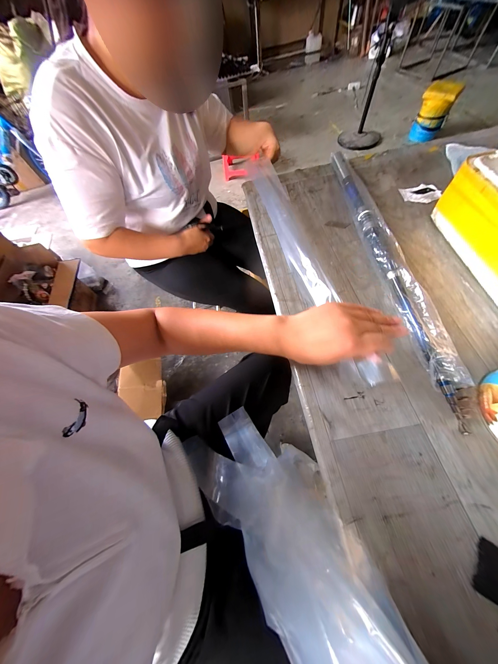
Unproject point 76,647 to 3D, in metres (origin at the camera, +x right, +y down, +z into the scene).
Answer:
(-0.127, 0.233, 0.156)

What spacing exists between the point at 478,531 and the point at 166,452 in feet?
1.377

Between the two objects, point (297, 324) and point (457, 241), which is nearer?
point (297, 324)

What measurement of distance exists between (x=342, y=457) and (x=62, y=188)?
2.347 feet

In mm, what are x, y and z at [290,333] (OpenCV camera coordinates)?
(51, 2, 263)

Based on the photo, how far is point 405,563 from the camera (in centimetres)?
21.4

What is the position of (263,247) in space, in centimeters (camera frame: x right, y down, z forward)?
(3.0, -17.2, 43.3)

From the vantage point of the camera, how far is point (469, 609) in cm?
19.5

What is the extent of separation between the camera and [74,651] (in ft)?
0.507

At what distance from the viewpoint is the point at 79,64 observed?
38.5 cm

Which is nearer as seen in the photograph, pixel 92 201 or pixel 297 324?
pixel 297 324

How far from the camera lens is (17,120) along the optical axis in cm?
157.8

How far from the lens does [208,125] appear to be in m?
0.592

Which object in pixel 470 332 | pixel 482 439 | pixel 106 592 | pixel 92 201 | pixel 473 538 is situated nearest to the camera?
pixel 106 592

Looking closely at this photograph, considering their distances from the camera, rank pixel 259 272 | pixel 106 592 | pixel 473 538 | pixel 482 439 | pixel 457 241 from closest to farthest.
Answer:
pixel 106 592, pixel 473 538, pixel 482 439, pixel 457 241, pixel 259 272

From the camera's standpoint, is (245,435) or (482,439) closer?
(482,439)

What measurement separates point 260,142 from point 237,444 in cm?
73.7

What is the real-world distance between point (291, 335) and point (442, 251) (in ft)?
1.160

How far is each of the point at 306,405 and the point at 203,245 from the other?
20.97 inches

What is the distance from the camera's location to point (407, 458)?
0.251 meters

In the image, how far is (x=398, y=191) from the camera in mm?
457

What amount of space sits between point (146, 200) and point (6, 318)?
0.482 m

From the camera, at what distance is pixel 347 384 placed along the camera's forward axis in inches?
11.64
